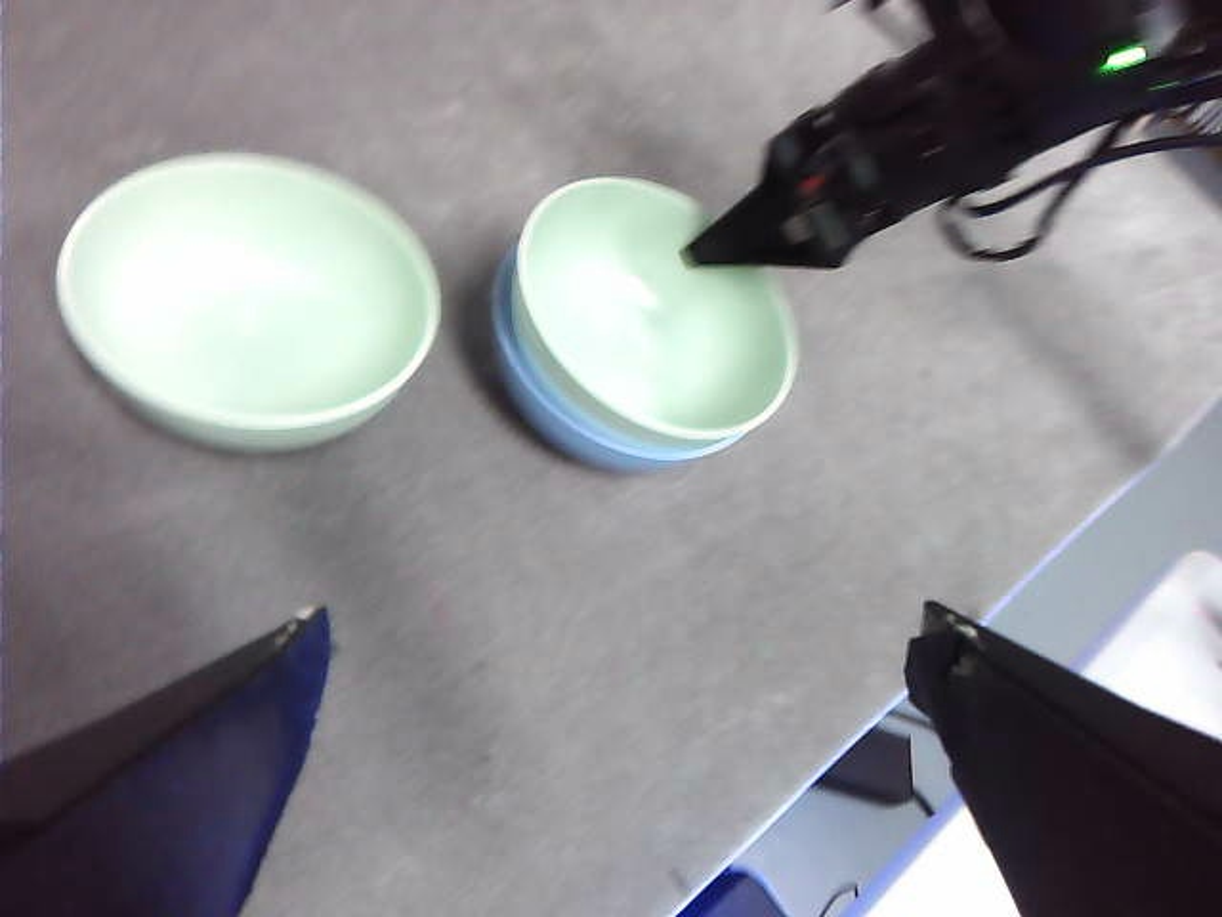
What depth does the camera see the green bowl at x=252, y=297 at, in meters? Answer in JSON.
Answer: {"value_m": 0.397}
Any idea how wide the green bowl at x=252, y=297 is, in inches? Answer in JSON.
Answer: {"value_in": 5.4}
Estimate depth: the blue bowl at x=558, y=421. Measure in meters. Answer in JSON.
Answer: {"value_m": 0.387}
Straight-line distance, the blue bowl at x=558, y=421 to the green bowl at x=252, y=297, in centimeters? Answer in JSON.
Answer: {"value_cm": 15.1}
